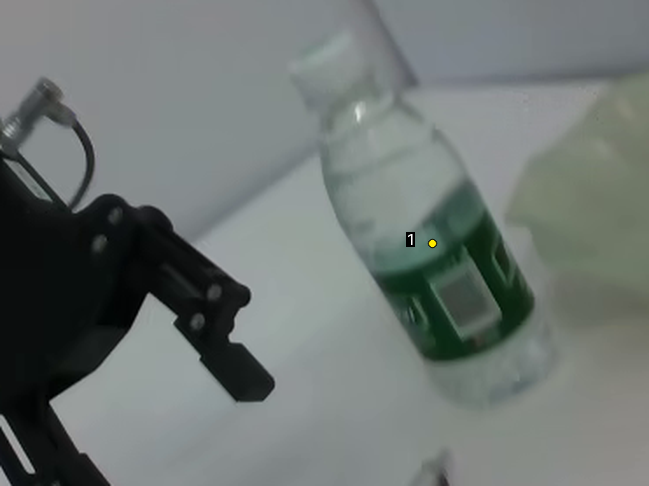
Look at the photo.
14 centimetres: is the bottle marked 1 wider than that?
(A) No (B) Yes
A
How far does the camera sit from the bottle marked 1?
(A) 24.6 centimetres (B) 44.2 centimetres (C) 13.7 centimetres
B
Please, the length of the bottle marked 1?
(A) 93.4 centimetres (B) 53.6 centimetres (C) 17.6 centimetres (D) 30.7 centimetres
C
